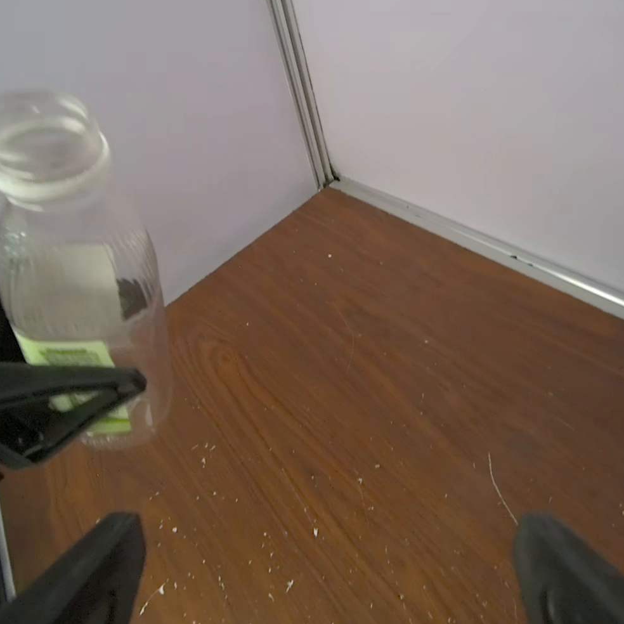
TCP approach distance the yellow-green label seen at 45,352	10.0 cm
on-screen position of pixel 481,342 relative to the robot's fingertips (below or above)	Above
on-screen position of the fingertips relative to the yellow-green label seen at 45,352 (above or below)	Below
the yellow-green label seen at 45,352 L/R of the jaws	Left
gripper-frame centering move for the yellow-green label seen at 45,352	Left 12.3 cm; down 2.3 cm
